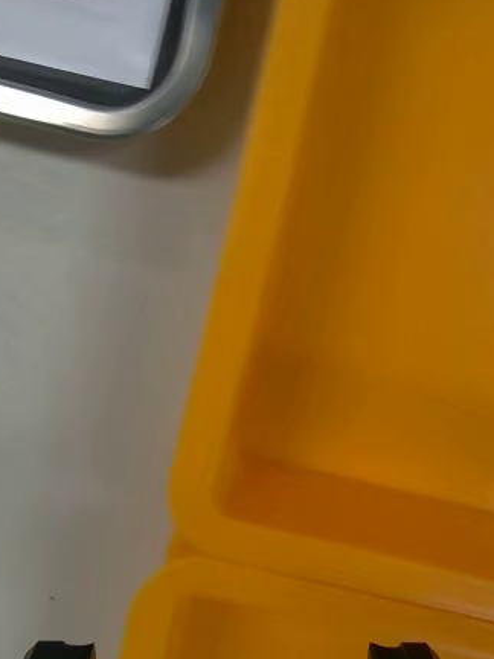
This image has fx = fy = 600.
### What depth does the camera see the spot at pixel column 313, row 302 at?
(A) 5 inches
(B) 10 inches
(B) 10 inches

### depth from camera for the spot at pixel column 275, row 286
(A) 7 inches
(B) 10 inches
(B) 10 inches

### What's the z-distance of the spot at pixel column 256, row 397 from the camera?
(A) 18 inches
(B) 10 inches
(B) 10 inches

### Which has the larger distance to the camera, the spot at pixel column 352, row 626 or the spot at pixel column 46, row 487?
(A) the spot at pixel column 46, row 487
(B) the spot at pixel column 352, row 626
(A) the spot at pixel column 46, row 487

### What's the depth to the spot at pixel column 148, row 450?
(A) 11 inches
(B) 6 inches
(A) 11 inches

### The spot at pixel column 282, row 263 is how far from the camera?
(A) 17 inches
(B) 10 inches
(B) 10 inches

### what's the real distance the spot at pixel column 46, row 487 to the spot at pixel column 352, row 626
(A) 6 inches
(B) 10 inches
(A) 6 inches

